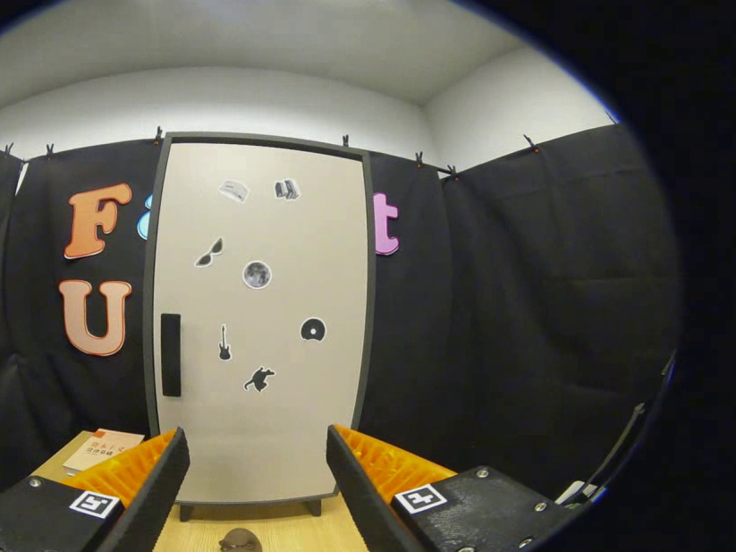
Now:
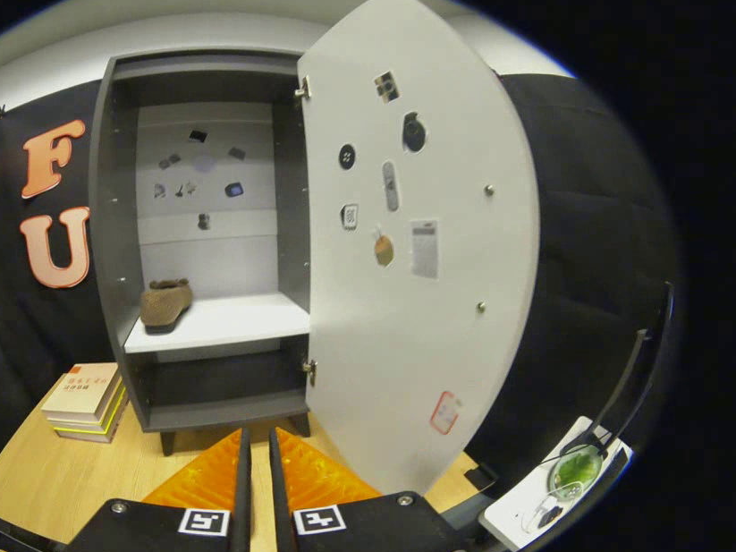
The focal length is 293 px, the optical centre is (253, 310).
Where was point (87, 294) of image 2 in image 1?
[118, 366]
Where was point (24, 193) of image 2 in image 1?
[67, 253]
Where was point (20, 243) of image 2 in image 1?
[57, 302]
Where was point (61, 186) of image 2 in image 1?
[104, 254]
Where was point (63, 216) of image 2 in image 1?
[104, 287]
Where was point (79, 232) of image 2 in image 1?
[118, 306]
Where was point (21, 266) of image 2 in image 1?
[55, 322]
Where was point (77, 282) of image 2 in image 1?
[110, 353]
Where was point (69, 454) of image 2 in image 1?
hidden
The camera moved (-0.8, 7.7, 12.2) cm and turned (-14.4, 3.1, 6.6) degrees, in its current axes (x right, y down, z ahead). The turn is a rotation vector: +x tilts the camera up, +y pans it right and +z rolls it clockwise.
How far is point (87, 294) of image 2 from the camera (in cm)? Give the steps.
Match in image 1: (118, 366)
Lens distortion: too large to triangulate
Depth ≈ 80.8 cm
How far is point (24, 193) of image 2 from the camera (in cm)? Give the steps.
Match in image 1: (67, 253)
Lens distortion: too large to triangulate
Depth ≈ 65.3 cm
